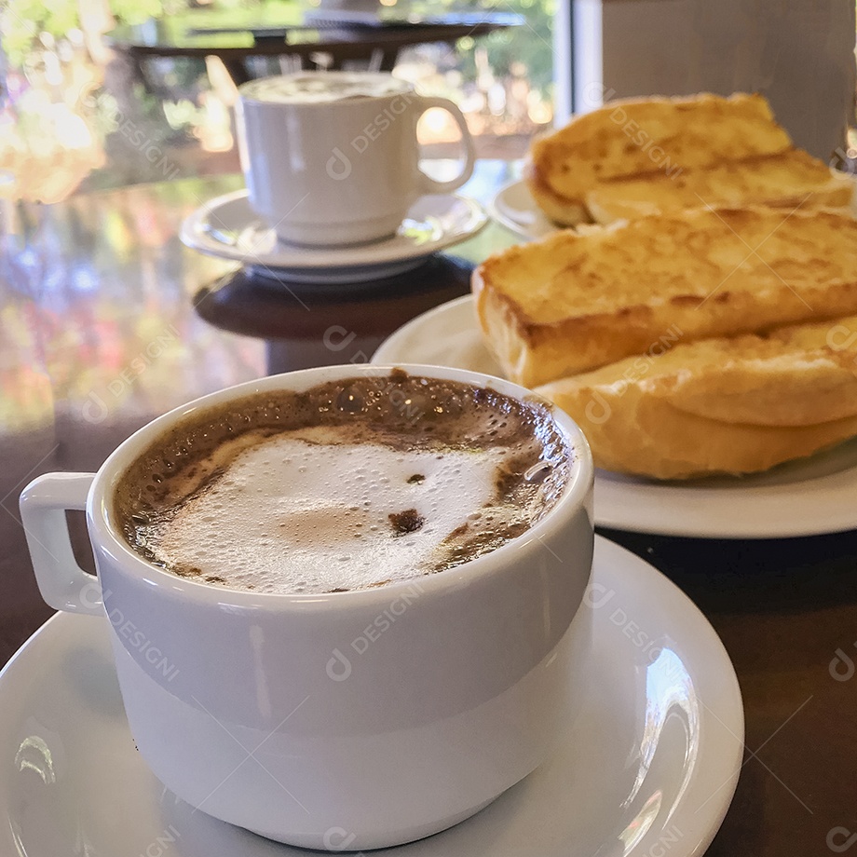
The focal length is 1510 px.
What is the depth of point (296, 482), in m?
0.328
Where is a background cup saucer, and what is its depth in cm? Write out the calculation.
Pixel: (334, 262)
Edge pixels: (186, 243), (485, 223)
Size in the image = √((485 − 186)² + (243 − 223)²) = 300 px
True size ≈ 12.6 cm
Depth = focal length × true size ÷ size in the image = 1510 × 12.6 ÷ 300 = 63.4 cm
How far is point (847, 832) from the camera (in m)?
0.312
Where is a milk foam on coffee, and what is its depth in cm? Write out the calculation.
Pixel: (341, 484)
Edge pixels: (120, 516), (570, 455)
Size in the image = √((570 − 120)² + (516 − 455)²) = 454 px
True size ≈ 9.8 cm
Depth = focal length × true size ÷ size in the image = 1510 × 9.8 ÷ 454 = 32.6 cm
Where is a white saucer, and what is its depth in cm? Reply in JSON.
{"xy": [537, 224], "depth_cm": 62.7}
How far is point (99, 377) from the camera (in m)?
0.517
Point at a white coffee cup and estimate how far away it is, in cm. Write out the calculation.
Pixel: (335, 663)
Edge pixels: (46, 599), (577, 691)
Size in the image = √((577 − 46)² + (691 − 599)²) = 539 px
True size ≈ 10.3 cm
Depth = focal length × true size ÷ size in the image = 1510 × 10.3 ÷ 539 = 28.9 cm
